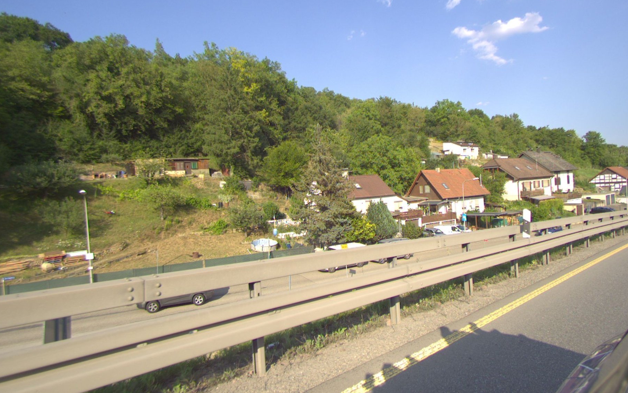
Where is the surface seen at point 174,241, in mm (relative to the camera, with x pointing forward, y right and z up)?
(37173, -15038, -4710)

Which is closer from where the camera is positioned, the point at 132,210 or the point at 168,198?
the point at 132,210

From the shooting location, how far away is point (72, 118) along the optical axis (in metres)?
52.6

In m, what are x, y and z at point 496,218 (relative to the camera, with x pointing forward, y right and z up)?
(50.33, 26.69, -3.10)

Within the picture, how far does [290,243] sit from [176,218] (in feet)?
44.8

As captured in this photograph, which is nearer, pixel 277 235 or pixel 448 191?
pixel 277 235

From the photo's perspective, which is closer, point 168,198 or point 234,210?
point 234,210

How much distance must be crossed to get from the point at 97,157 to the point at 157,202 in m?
20.5

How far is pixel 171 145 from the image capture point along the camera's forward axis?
5843cm

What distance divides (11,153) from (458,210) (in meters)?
62.8

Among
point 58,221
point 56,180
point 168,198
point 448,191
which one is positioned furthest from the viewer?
point 448,191

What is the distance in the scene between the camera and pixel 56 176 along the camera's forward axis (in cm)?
3646

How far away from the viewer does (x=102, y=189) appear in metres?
41.3

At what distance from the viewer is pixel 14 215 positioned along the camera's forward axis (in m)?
34.0

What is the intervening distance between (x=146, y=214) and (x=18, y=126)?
863 inches

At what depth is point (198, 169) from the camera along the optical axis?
54337 millimetres

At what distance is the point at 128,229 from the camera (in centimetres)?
3664

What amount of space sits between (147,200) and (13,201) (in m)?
13.4

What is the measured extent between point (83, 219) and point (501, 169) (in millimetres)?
60007

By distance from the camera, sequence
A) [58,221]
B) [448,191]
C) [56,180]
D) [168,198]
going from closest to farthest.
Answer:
[58,221] < [56,180] < [168,198] < [448,191]

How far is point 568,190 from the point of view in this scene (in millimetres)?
71564

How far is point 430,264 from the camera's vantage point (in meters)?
31.2

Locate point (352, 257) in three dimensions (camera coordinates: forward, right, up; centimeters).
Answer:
(3062, 340, -522)
